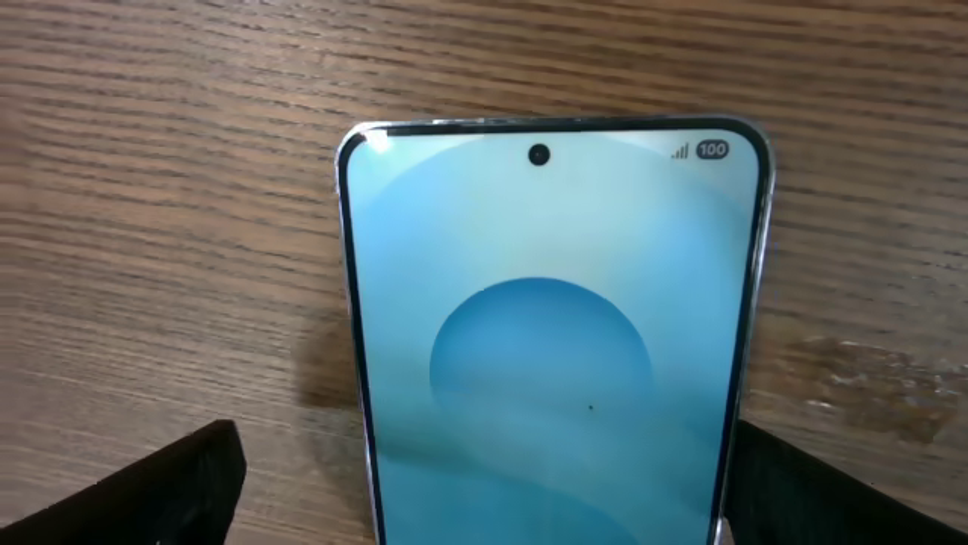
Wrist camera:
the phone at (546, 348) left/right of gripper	Right.
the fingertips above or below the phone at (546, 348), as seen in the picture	Below.
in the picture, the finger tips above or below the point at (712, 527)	Above.
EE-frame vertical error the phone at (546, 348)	Up: 22 millimeters.
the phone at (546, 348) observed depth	87 millimeters.
